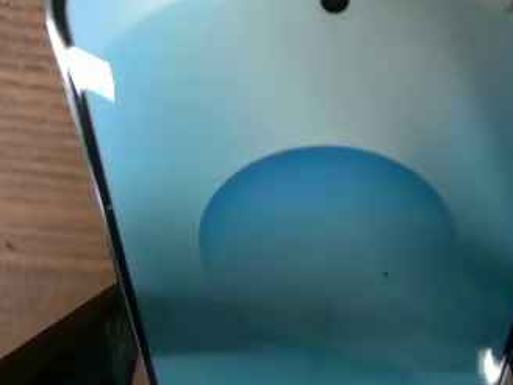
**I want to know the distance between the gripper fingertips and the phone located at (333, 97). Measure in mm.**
approx. 47 mm

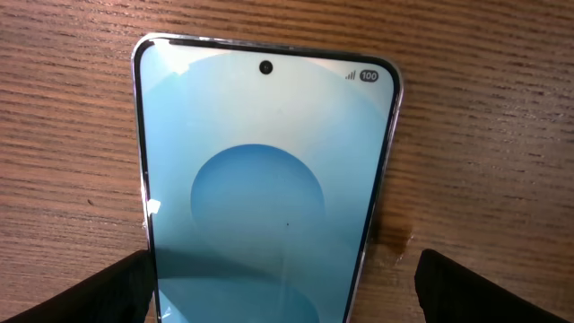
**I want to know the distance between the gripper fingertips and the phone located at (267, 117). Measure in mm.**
approx. 48 mm

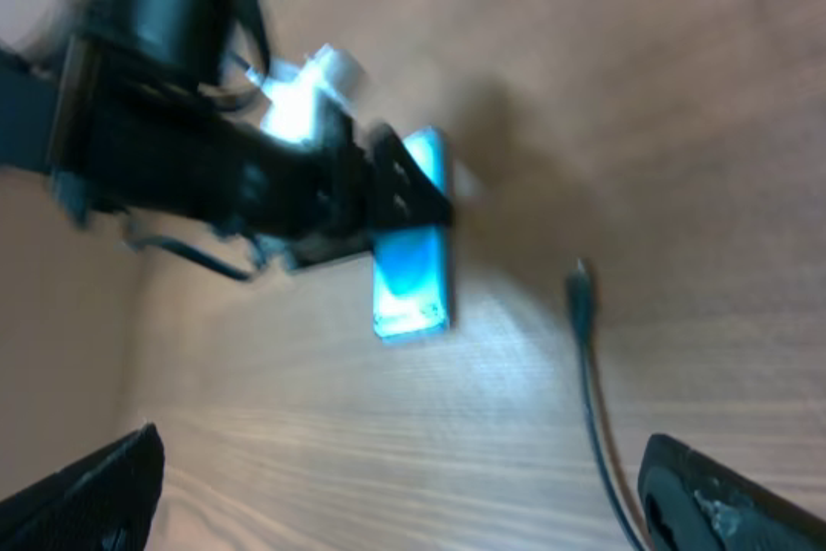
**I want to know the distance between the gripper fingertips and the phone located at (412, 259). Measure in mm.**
approx. 244 mm

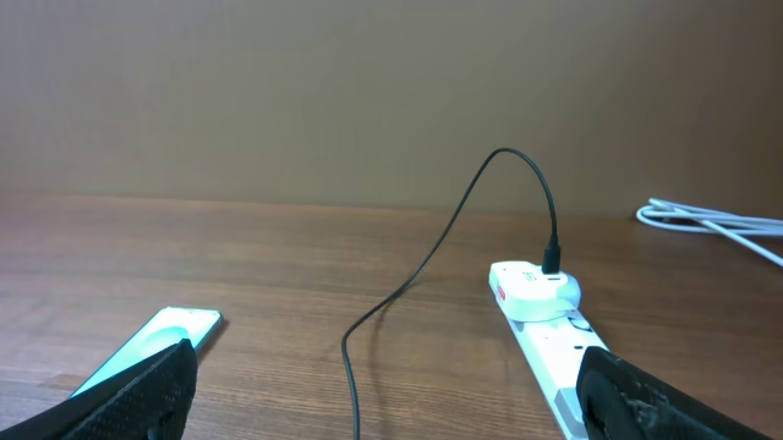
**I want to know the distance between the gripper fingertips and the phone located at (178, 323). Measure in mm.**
approx. 351 mm

